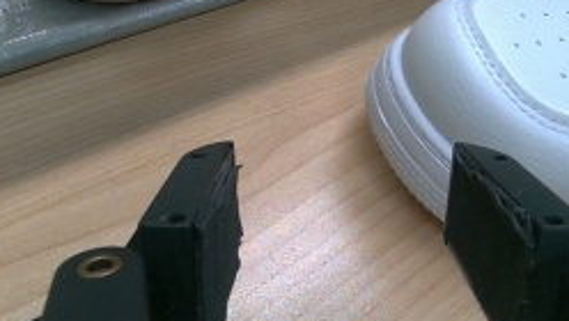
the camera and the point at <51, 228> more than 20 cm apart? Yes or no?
no
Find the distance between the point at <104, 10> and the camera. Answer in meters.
about 0.192 m
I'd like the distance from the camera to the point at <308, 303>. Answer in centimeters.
about 14.5 cm
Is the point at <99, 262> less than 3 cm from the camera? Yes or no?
no
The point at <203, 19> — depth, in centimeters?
about 20.8 cm
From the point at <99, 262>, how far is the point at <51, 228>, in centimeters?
about 8.2 cm
